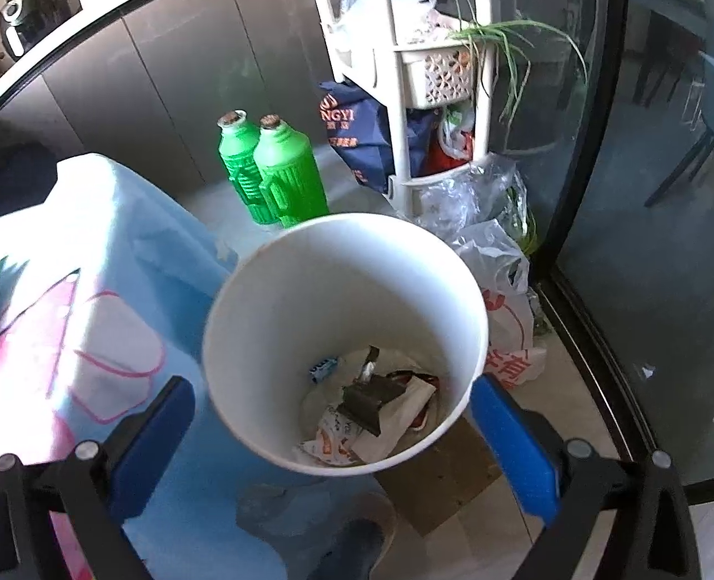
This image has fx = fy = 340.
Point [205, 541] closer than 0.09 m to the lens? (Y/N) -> N.
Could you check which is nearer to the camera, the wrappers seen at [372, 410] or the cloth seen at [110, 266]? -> cloth
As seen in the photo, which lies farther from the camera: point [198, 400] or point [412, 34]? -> point [412, 34]
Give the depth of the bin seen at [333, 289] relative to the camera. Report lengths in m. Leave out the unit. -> 0.335
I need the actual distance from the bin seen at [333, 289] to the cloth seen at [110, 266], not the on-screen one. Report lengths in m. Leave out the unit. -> 0.211
